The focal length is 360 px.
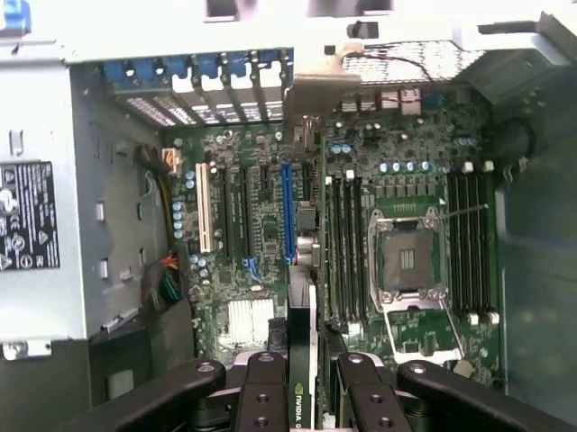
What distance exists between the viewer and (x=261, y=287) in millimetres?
354

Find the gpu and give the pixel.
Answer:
(302,400)

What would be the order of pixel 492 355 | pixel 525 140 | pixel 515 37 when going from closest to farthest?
pixel 515 37 < pixel 525 140 < pixel 492 355

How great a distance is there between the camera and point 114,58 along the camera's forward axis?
20.2 cm

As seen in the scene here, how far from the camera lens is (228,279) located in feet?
1.161

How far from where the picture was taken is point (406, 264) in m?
0.353

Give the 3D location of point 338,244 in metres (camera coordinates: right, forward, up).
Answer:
(0.050, 0.349, -0.024)

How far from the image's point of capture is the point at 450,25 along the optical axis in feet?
0.659

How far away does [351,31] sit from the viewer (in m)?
0.202

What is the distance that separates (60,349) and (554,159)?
0.367 metres

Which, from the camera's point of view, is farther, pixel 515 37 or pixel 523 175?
pixel 523 175

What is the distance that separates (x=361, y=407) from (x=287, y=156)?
0.293 meters

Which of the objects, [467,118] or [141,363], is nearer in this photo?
[141,363]

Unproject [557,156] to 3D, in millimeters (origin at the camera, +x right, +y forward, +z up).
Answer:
(204, 266, 49)

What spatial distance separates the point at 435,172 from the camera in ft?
1.154

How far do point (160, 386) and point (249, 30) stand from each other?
188 mm

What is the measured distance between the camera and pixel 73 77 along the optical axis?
0.211 m

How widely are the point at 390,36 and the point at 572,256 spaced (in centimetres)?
20.7

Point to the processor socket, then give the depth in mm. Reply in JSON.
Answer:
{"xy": [406, 256], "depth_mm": 352}
